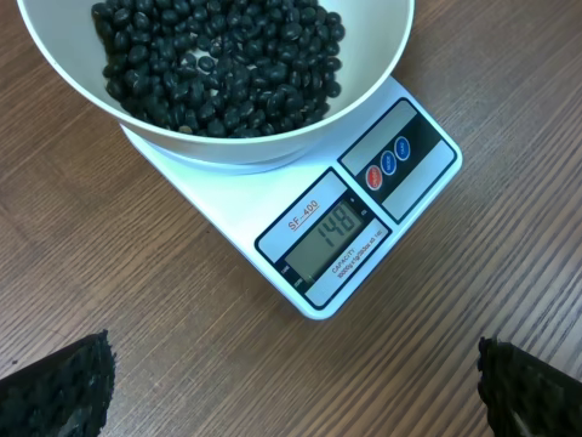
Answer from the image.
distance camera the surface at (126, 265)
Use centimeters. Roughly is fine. approx. 24 cm
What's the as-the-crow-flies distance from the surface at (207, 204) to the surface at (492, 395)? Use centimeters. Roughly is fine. approx. 17 cm
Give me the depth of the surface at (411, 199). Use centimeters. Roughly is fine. approx. 25 cm
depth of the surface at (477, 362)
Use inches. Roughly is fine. approx. 10 in
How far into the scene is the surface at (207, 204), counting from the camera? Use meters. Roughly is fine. approx. 0.23 m
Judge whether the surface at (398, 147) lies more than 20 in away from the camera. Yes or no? no
